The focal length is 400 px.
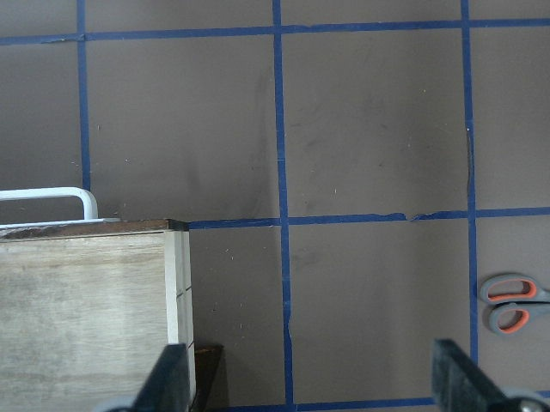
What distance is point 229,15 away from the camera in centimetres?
50.0

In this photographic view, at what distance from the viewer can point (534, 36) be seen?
1.675ft

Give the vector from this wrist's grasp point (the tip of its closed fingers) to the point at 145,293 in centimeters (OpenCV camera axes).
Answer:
(-13.5, 2.3, 21.4)

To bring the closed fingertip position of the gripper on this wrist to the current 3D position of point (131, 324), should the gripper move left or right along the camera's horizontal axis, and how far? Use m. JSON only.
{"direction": "left", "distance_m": 0.148}

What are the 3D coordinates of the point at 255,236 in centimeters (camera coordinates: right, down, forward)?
(-2.7, 3.7, 51.2)

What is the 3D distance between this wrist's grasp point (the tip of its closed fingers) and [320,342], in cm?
38.0

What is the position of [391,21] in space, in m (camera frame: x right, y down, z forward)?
(0.146, -0.236, 0.505)

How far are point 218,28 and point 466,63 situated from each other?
31.8 cm

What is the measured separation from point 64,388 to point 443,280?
448 millimetres

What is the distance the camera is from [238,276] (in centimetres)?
51.3

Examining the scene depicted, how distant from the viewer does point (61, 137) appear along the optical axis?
0.502 m

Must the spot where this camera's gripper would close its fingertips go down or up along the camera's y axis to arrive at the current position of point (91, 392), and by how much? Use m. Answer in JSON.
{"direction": "down", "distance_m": 0.115}

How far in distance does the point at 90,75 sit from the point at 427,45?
427mm

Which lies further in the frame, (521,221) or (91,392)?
(521,221)

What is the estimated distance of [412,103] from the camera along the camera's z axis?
0.510 meters

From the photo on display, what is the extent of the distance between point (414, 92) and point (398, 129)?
51 mm

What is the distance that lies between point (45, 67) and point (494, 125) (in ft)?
1.886

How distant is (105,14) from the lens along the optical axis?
0.496m

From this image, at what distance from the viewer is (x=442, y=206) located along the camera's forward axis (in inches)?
20.32

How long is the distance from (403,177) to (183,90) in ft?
0.987

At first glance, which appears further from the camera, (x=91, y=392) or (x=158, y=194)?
(x=158, y=194)

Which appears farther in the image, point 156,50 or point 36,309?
point 156,50

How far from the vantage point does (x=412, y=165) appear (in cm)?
51.3

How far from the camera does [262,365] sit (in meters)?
0.518

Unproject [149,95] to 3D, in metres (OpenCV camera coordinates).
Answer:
(-0.160, -0.141, 0.502)
